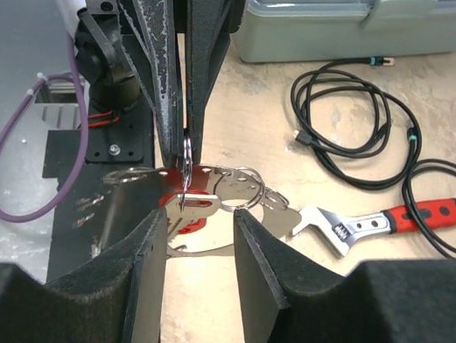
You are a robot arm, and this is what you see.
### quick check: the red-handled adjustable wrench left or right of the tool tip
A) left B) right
B

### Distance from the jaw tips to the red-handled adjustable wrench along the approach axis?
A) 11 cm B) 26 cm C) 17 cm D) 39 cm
C

